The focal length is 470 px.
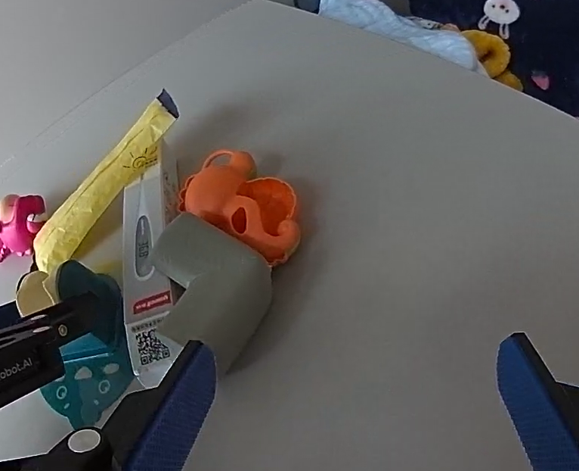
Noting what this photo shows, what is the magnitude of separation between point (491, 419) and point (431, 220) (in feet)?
0.355

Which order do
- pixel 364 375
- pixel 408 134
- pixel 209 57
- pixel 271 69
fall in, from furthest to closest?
pixel 209 57
pixel 271 69
pixel 408 134
pixel 364 375

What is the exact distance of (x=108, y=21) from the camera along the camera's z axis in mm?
396

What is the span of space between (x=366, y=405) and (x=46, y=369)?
0.428 ft

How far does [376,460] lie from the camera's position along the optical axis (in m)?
0.170

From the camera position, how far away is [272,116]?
32.3cm

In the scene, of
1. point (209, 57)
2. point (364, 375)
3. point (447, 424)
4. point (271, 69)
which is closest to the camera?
point (447, 424)

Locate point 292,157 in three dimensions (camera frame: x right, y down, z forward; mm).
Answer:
(2, -49, 290)

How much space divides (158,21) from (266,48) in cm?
13.3

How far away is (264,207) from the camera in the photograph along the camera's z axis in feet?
0.793

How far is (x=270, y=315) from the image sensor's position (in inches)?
8.86

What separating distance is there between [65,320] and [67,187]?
0.185 metres

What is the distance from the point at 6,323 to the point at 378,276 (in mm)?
204

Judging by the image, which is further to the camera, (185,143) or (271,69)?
(271,69)

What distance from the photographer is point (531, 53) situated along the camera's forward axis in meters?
0.393

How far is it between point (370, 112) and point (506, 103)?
3.66 inches

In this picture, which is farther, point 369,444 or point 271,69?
point 271,69

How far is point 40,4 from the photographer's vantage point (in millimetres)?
344

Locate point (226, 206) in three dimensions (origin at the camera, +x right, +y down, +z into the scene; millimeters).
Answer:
(-33, -15, 243)

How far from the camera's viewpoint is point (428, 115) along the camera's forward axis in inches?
11.19

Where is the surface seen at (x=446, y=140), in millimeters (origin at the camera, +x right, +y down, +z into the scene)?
(94, -58, 266)

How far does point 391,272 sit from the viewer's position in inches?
8.71
